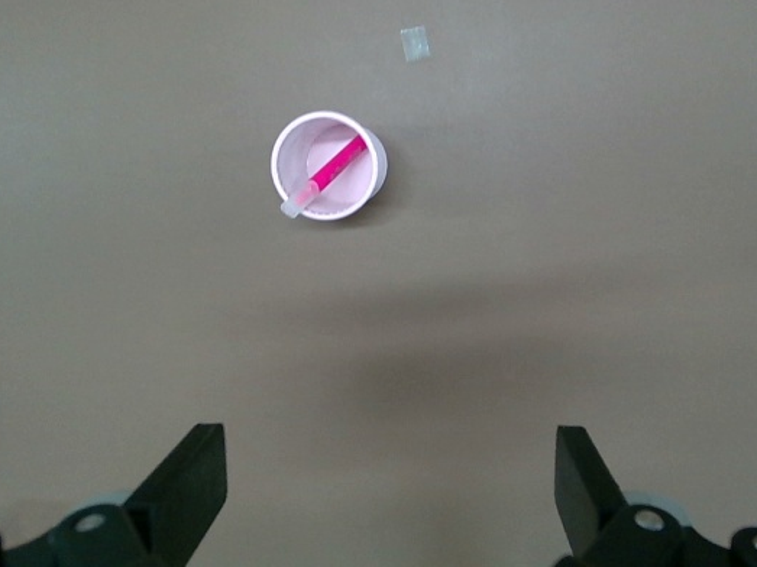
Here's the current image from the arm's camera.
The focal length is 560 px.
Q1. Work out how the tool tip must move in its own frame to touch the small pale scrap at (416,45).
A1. Go 0.3 centimetres to the left, 20.4 centimetres up and 40.1 centimetres forward.

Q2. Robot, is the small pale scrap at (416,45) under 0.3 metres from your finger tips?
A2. Nope.

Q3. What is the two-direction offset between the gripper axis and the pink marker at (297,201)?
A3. To line the gripper up with the pink marker at (297,201) in its own frame, it should move 10.1 centimetres to the left and 5.5 centimetres up.

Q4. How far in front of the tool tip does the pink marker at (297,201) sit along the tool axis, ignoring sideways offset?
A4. 31.7 centimetres forward.

